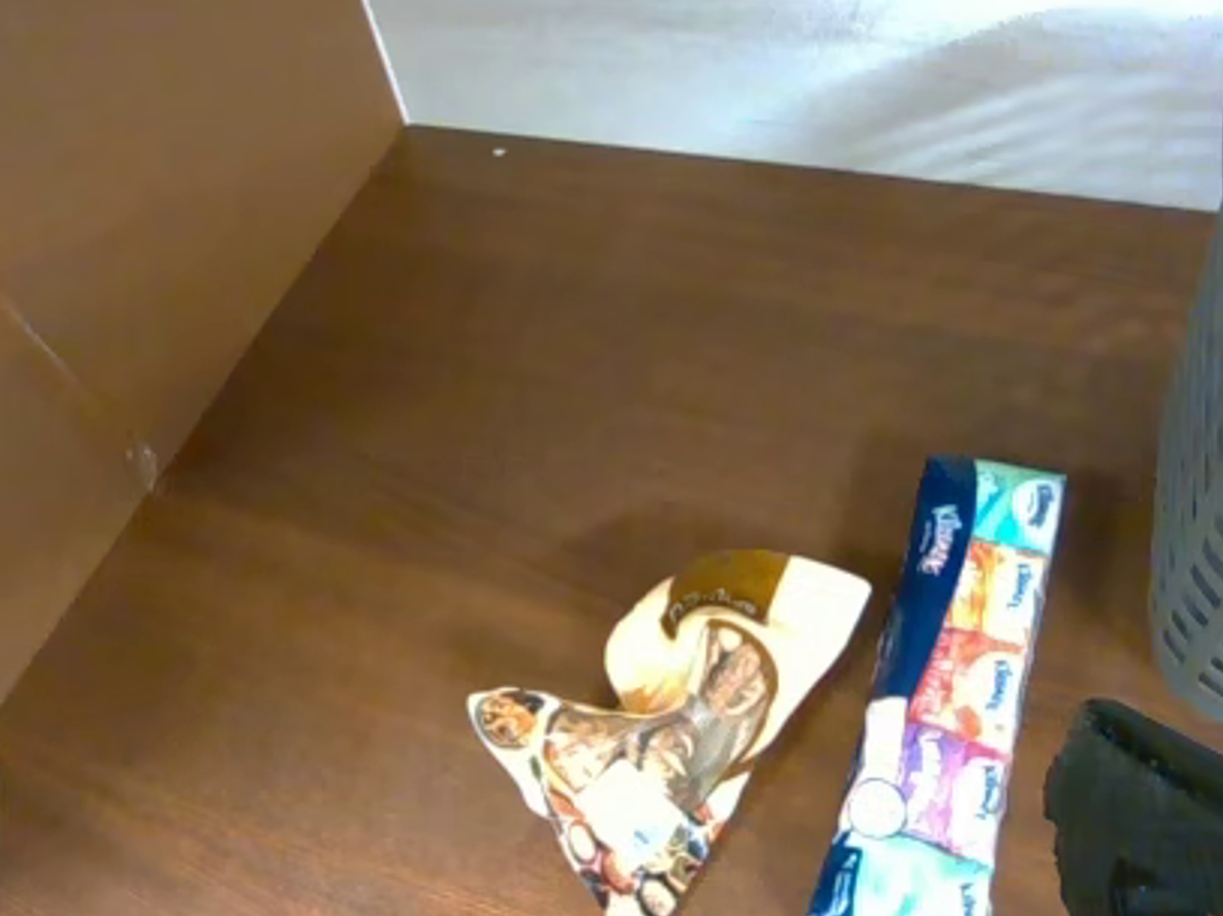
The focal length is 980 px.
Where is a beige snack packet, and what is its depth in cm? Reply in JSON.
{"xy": [725, 644], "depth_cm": 51.8}
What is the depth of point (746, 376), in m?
0.679
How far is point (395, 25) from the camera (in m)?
0.846
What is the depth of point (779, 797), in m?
0.512
